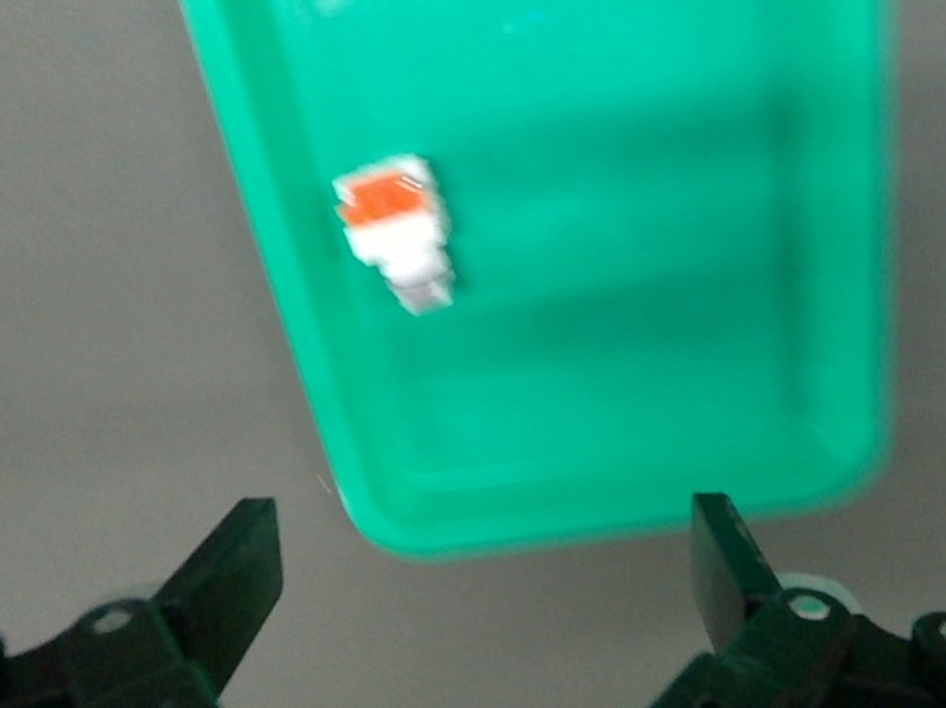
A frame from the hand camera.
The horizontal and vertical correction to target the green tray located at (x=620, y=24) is 5cm to the right and 15cm up.
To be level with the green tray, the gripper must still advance 15cm.
